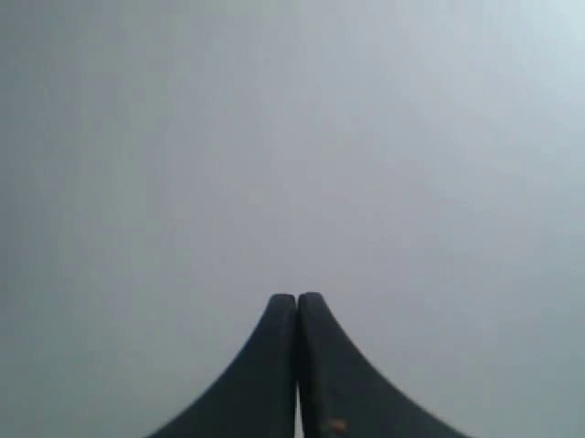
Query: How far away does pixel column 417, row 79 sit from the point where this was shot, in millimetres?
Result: 432 mm
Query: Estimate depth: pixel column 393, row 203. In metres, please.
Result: 0.436 m
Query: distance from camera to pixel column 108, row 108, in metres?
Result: 0.447 m
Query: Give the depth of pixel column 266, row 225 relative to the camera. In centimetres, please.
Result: 44.0 cm
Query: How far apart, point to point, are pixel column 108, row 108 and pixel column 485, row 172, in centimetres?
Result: 37.1 cm
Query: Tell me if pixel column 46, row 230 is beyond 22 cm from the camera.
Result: yes
